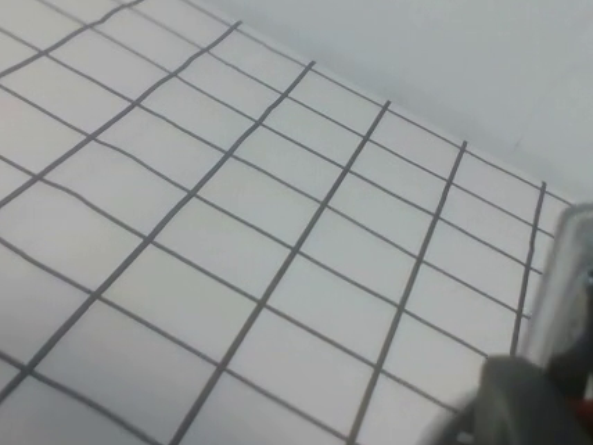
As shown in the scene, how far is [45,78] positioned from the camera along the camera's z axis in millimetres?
373

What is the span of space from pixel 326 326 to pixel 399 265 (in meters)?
0.06

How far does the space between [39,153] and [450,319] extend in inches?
7.07

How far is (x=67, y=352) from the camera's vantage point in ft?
0.84

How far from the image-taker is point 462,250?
1.290 feet

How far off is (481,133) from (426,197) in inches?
3.24

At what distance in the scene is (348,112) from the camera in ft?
1.50

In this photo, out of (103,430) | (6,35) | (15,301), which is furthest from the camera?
(6,35)

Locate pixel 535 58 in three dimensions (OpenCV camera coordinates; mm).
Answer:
(125, -86, 454)

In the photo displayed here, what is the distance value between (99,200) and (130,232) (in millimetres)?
20

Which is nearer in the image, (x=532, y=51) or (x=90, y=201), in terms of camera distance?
(x=90, y=201)

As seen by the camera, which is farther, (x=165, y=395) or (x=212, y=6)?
(x=212, y=6)

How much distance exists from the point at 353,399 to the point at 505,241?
0.16 metres

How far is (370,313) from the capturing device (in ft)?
1.08

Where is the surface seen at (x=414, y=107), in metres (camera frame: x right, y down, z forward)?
(0.067, -0.066, 0.487)

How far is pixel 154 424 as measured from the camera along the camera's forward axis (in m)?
0.25

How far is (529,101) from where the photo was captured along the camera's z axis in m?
0.47

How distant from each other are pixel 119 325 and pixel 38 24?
19.9 cm

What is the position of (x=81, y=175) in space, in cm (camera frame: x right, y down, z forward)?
(-8.5, -1.9, 32.9)

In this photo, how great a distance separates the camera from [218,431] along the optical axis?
0.26 metres

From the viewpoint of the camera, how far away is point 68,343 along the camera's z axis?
260 mm

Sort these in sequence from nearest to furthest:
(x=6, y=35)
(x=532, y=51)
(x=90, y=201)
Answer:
(x=90, y=201) < (x=6, y=35) < (x=532, y=51)

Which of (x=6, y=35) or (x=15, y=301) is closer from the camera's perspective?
(x=15, y=301)
